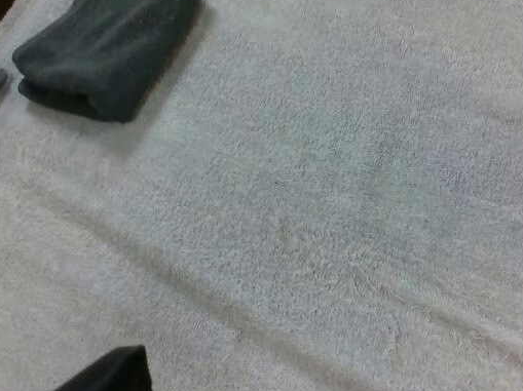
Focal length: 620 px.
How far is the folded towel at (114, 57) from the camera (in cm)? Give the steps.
Physical size ≈ 15.3 cm
Edges: (12, 57), (171, 57)
Size in the image = 171 - 12 = 159 px
Distance = focal length * physical size / size in the image = 620 * 15.3 / 159 = 59.7 cm
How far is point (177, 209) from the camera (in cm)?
50.3
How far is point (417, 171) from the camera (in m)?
0.450
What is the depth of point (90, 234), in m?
0.521
